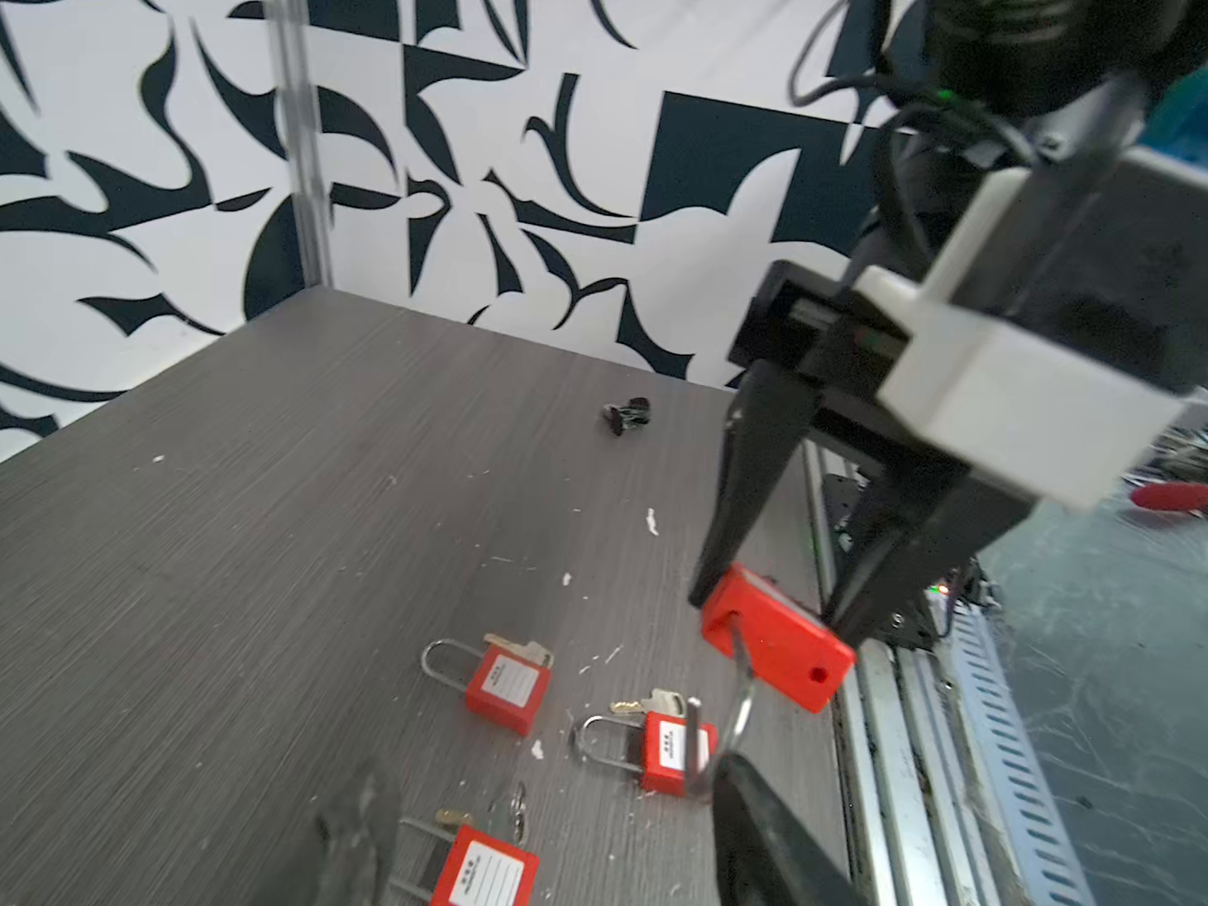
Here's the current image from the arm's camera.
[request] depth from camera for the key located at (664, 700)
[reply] 389 mm
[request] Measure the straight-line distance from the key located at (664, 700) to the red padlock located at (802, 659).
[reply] 252 mm
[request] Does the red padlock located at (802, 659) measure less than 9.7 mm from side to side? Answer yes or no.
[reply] No
